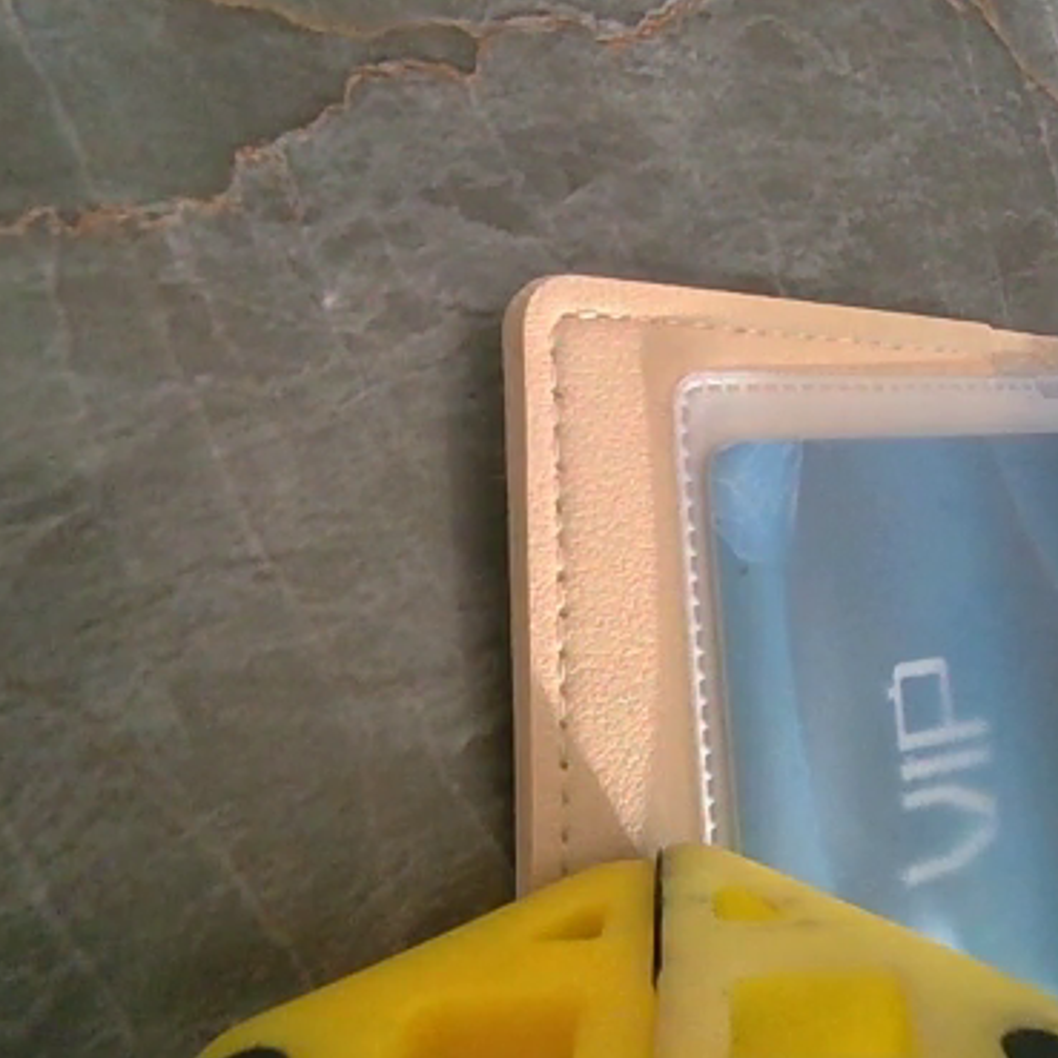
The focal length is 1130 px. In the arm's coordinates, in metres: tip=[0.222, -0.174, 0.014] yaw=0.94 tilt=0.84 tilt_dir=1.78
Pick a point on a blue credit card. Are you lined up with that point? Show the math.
Blue credit card: pixel (939, 663)
Spot straight below the gripper: (637, 898)
Gap right in the image ≈ 0.028 m
Gap up in the image ≈ 0.021 m
Image right, in the arm's axes = (cos(yaw), sin(yaw)) = (cos(0.94), sin(0.94)) = (0.590, 0.808)
Image up, in the arm's axes = (-sin(yaw), cos(yaw)) = (-0.808, 0.590)
Move = gap right × image right + gap up × image up = 0.028 × (0.590, 0.808) + 0.021 × (-0.808, 0.590) = (0.000, 0.035) m
Target = tip + move = (0.222, -0.174) + (0.000, 0.035) = (0.222, -0.139) m
Distance to move = √(0.000² + 0.035²) = 0.035 m
Lined up (within 0.02 m)? 0.035 ≥ 0.02, so no
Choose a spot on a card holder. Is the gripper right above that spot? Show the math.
Card holder: pixel (603, 580)
Spot straight below the gripper: (637, 898)
Gap right in the image ≈ -0.008 m
Gap up in the image ≈ 0.028 m
Image right, in the arm's axes = (cos(yaw), sin(yaw)) = (cos(0.94), sin(0.94)) = (0.590, 0.808)
Image up, in the arm's axes = (-sin(yaw), cos(yaw)) = (-0.808, 0.590)
Move = gap right × image right + gap up × image up = -0.008 × (0.590, 0.808) + 0.028 × (-0.808, 0.590) = (-0.027, 0.010) m
Target = tip + move = (0.222, -0.174) + (-0.027, 0.010) = (0.195, -0.164) m
Distance to move = √((-0.027)² + 0.010²) = 0.029 m
Lined up (within 0.02 m)? 0.029 ≥ 0.02, so no
